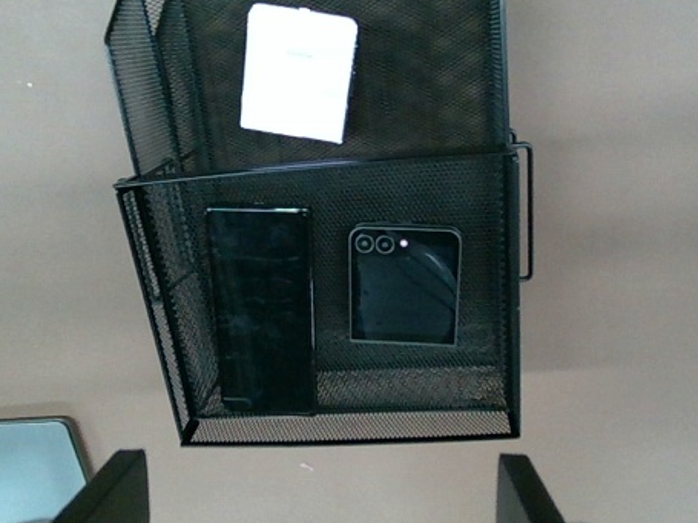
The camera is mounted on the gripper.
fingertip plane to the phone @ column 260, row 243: 22.9 centimetres.
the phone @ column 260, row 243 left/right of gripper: Left.
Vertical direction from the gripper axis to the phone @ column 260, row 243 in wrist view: Up.
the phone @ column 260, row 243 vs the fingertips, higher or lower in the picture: Higher.
